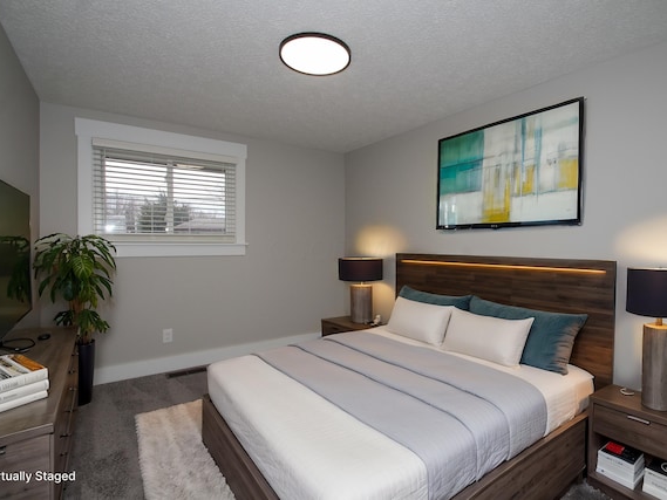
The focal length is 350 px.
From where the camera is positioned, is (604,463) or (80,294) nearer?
(604,463)

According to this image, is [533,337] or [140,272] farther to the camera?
[140,272]

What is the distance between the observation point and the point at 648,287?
72.6 inches

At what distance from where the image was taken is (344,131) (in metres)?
3.88

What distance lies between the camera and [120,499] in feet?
6.32

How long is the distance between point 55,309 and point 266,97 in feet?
8.78

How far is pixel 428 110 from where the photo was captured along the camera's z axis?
128 inches

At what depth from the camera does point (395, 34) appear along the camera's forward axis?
6.79 feet

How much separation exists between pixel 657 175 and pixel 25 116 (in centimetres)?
434

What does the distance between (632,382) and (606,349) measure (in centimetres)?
23

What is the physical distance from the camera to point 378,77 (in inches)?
103

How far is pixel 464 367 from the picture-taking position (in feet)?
7.30

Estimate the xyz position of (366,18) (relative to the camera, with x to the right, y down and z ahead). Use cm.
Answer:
(18, -127, 192)

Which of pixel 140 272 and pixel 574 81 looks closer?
pixel 574 81

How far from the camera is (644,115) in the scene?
7.11ft

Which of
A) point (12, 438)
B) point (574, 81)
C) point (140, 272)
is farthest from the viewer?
point (140, 272)

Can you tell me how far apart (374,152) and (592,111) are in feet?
7.64

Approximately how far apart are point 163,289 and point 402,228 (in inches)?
104

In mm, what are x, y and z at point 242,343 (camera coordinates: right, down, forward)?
(-1070, 1104, 4171)

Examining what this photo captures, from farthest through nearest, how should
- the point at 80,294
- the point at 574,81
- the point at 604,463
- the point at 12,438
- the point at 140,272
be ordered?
the point at 140,272 → the point at 80,294 → the point at 574,81 → the point at 604,463 → the point at 12,438

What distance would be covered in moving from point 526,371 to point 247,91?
291 cm

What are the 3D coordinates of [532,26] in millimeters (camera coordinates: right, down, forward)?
(1137, -1275, 1967)

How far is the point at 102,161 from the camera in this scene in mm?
3413
